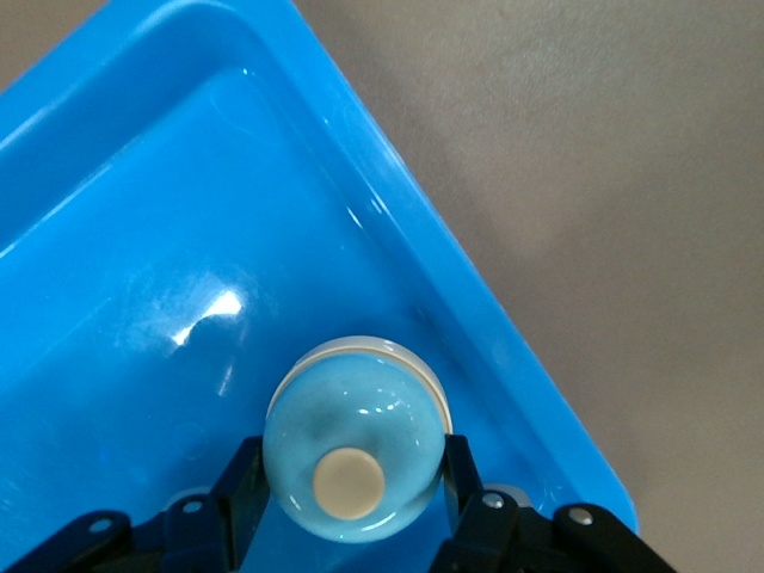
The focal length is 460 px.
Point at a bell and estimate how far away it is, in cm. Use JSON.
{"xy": [356, 455], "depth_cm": 12.3}
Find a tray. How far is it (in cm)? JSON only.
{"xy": [145, 238], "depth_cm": 18.3}
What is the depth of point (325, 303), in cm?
18.4
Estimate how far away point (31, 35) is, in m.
0.176
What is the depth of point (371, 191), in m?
0.147
